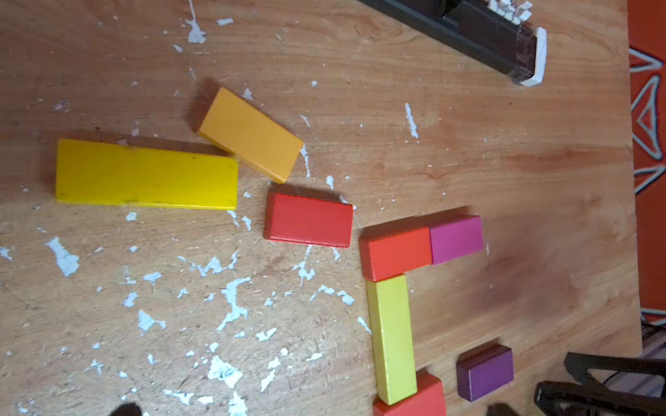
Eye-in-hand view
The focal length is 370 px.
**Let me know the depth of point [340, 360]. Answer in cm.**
Approximately 27.1 cm.

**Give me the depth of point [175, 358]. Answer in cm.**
Approximately 21.1 cm.

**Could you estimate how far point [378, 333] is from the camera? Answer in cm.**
Approximately 27.7 cm.

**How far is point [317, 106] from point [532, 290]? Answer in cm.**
Approximately 29.0 cm.

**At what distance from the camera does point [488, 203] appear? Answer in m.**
Approximately 0.354 m.

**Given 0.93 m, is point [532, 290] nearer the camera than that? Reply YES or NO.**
YES.

